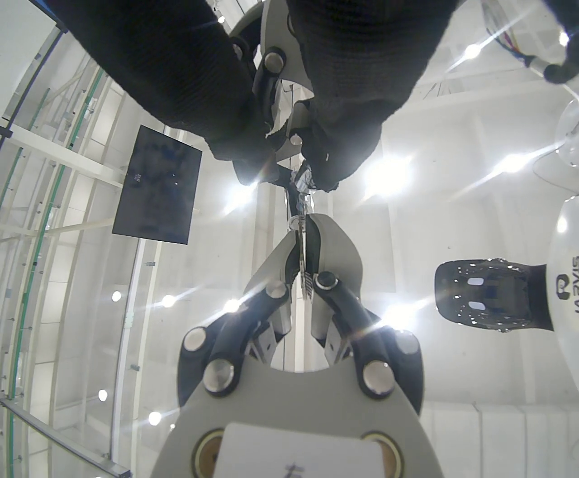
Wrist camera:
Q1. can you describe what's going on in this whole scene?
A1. a grey gripper with dark linkages reaches up from the bottom of the view, and black, fabric-looking shapes come down from the top to meet near its tips. behind them is a bright white space with lots of glaring lights, a dark rectangular panel on the left and part of a white rounded machine on the right.

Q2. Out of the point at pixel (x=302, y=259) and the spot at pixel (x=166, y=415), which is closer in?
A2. The point at pixel (x=302, y=259).

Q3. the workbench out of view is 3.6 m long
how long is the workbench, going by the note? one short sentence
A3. the workbench is 3.6 m long.

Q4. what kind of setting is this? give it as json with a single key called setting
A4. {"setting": "bright white indoor space with many ceiling lights"}

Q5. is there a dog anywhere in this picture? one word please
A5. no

